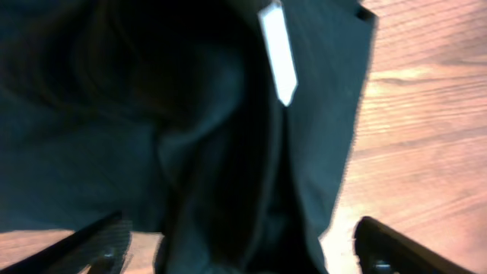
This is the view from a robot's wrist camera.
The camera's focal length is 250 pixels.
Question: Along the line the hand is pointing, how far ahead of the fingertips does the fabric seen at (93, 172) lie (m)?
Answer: 0.087 meters.

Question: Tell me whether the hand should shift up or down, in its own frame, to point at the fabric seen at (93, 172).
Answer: Shift down.

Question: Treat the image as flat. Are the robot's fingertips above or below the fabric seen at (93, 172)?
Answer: The robot's fingertips appear below the fabric seen at (93, 172) in the image.

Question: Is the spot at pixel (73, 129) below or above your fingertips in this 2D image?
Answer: In the 2D image, the spot at pixel (73, 129) is above the fingertips.

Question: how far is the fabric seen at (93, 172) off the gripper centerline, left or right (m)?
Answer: It's 0.115 meters left.

